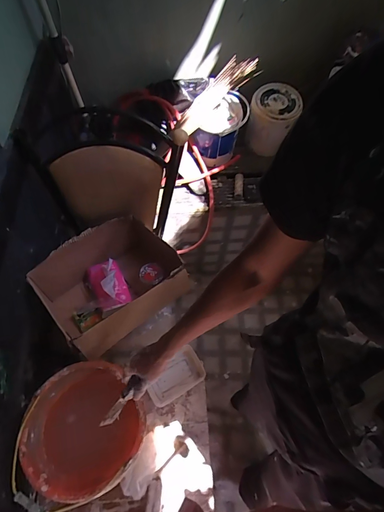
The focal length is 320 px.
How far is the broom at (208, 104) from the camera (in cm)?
105.0
